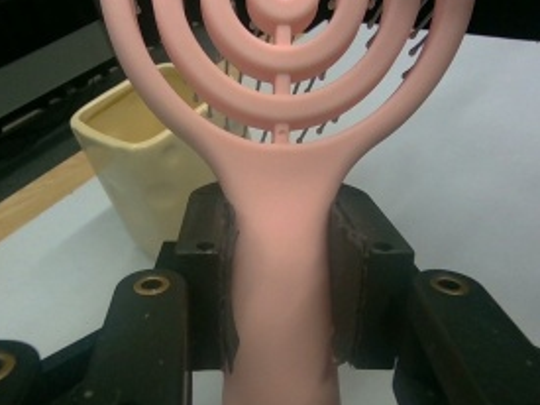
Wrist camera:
Query: How far into the scene is pixel (x=486, y=150), counting from the camera? I need it in cm. Reply in plain English.
Result: It's about 33.4 cm away.
Query: Is pixel (x=146, y=162) or is pixel (x=283, y=57) the farther one from the camera? Reply in plain English.
Result: The farther one is pixel (x=146, y=162).
Query: What's the distance to the pink hairbrush located at (x=281, y=264) from the camera position? I need it in cm. Reply in plain English.
Result: Around 7.9 cm.
Query: Depth of pixel (x=112, y=162) from the viewer? I need it in cm. Reply in plain English.
Result: Roughly 23.0 cm from the viewpoint.
Query: Compute the depth of pixel (x=464, y=242) in camera coordinates. I need it in cm. Reply in plain English.
Result: 27.4 cm.
Query: Is the distance from the camera to pixel (x=63, y=111) smaller than the distance from the camera to pixel (x=50, y=266)? (yes/no)
Result: No.
Query: How far from pixel (x=283, y=57) is the pink hairbrush located at (x=281, y=264)? I need it in cm. Reply in plain English.
Result: Looks like 3.8 cm.
Query: How much distance lies between pixel (x=464, y=242) and pixel (x=63, y=111), point to point? I need it in cm. Reply in plain English.
Result: Estimated: 208.5 cm.
